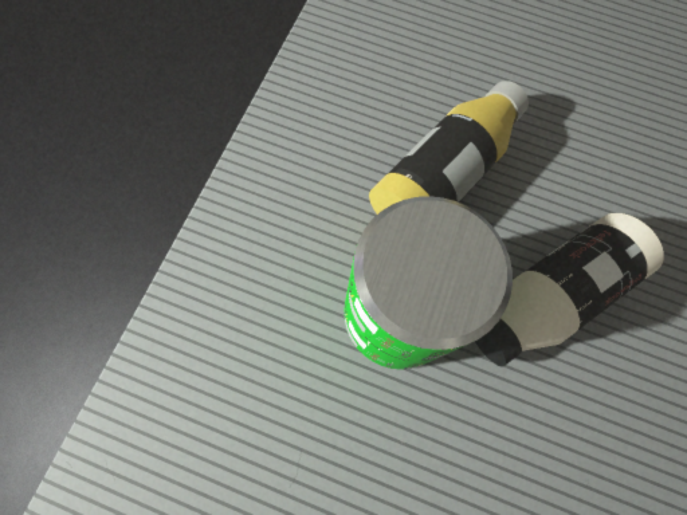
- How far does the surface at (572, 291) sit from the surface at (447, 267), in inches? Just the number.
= 4.4
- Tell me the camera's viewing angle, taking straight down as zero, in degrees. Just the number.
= 19
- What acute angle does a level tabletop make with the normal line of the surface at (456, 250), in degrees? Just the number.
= 90
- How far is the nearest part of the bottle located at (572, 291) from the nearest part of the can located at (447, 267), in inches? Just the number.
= 0.3
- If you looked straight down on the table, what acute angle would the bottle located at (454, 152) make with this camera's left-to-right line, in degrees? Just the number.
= 47
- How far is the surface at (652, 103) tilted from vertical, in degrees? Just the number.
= 90
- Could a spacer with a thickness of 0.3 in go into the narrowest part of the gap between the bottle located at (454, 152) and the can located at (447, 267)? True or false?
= true
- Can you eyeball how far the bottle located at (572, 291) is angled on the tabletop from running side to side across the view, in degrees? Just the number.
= 34
